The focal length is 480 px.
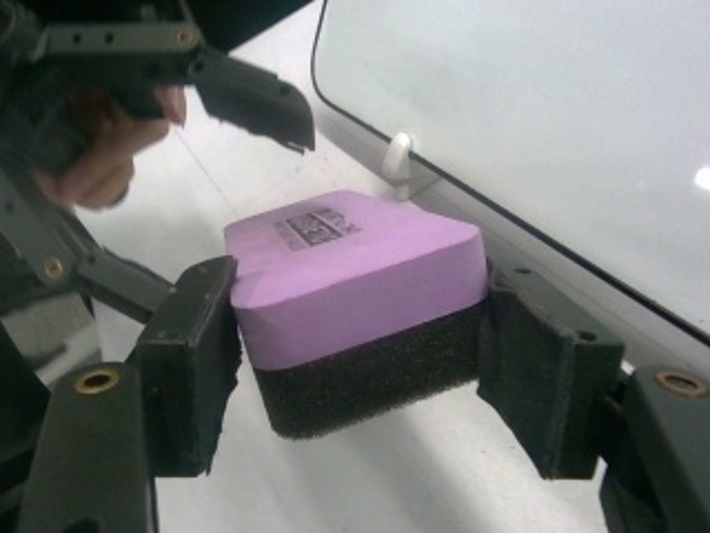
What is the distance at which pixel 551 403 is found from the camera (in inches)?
3.04

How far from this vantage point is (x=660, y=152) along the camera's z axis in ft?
0.502

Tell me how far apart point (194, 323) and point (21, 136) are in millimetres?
115

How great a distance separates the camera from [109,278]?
4.90 inches

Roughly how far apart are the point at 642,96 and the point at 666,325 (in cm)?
7.9

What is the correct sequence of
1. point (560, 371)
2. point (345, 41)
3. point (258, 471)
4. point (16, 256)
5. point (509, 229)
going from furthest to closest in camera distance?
1. point (345, 41)
2. point (509, 229)
3. point (258, 471)
4. point (16, 256)
5. point (560, 371)

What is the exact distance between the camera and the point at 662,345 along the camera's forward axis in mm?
176

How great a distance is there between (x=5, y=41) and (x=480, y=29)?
17.4cm

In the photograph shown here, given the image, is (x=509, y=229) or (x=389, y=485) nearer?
(x=389, y=485)

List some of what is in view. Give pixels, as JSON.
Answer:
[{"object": "eraser", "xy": [353, 267]}]

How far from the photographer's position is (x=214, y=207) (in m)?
0.316

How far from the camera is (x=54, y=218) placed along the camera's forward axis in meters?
0.129

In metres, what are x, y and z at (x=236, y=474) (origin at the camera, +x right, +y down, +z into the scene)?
(-0.048, 0.084, 0.192)

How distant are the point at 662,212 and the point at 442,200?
0.114 meters

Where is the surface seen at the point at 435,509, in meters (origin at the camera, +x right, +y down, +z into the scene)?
(0.027, 0.081, 0.163)

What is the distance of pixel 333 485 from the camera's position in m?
0.178

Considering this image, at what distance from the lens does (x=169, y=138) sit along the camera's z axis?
40.0cm

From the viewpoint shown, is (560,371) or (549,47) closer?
(560,371)
